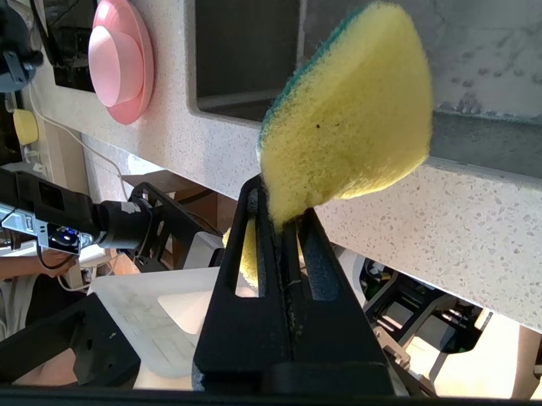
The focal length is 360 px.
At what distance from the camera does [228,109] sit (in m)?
0.516

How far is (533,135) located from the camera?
376 mm

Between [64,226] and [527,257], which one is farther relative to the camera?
[64,226]

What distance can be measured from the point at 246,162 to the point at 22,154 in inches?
45.64

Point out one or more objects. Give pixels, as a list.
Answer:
- sponge [349,119]

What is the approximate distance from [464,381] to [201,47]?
1.017 m

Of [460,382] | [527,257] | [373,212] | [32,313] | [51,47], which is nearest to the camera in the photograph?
[527,257]

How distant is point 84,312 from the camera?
0.983 ft

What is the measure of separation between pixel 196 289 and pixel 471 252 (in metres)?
0.265

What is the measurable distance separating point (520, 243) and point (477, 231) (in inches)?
1.06

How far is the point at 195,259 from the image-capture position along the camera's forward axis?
1.863 ft

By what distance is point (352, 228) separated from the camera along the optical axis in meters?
0.358

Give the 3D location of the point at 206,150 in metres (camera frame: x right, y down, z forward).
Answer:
(-0.090, -0.072, 0.494)

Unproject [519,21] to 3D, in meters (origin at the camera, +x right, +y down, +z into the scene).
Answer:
(0.263, -0.194, 0.411)

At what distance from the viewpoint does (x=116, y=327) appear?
283 millimetres

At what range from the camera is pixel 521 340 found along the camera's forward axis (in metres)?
0.869

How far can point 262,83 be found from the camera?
0.595 meters

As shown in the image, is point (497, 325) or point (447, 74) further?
point (497, 325)
